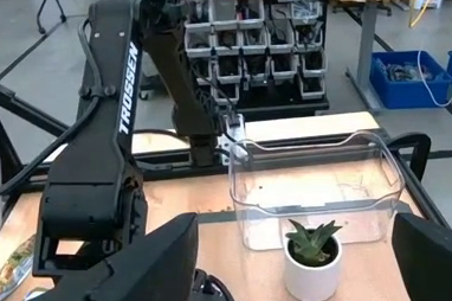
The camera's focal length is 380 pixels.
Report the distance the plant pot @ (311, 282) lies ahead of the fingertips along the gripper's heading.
31.0 centimeters
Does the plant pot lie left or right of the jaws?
right
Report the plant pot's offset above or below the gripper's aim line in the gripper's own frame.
down 26.1 centimeters
